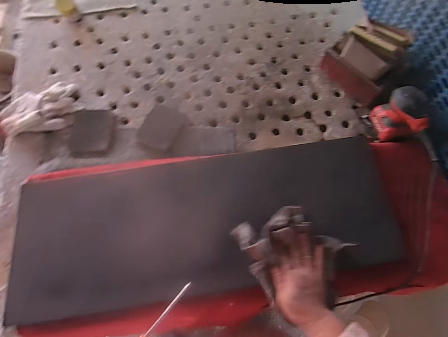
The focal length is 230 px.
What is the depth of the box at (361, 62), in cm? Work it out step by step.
Edges: (405, 29), (345, 93)
Actual size ~ 24.1 cm
Apparent size = sqrt((405 - 345)**2 + (93 - 29)**2) = 88 px
Depth = focal length * actual size / apparent size = 230 * 24.1 / 88 = 63.0 cm
